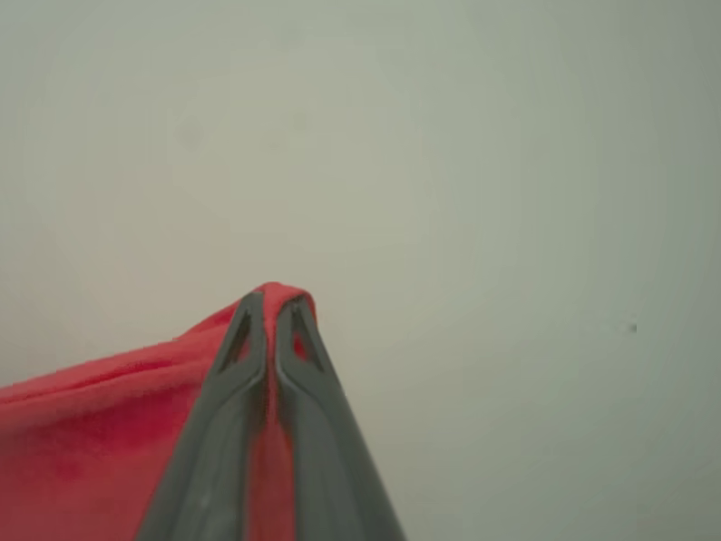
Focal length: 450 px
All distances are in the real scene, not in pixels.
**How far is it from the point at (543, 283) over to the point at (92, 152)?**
That's roughly 11.1 inches.

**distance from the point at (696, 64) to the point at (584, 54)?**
Roughly 2.8 inches.

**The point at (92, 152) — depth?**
About 9.8 inches.

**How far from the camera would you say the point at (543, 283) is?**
I'd say 11.3 inches.

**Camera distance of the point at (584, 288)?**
I'd estimate 11.4 inches.

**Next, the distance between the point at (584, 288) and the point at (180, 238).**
Somewhere around 9.7 inches.

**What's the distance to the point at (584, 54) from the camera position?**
Close to 10.8 inches.

